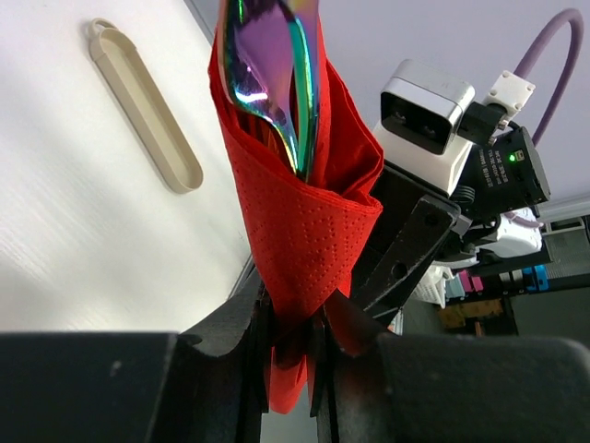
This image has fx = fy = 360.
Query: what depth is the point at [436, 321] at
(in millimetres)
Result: 4337
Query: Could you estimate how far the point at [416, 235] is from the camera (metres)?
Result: 0.20
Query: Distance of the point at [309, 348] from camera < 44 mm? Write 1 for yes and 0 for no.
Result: 0
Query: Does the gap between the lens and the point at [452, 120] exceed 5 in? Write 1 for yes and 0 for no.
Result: 1
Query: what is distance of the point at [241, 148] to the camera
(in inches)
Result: 3
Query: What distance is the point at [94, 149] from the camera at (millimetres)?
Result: 359
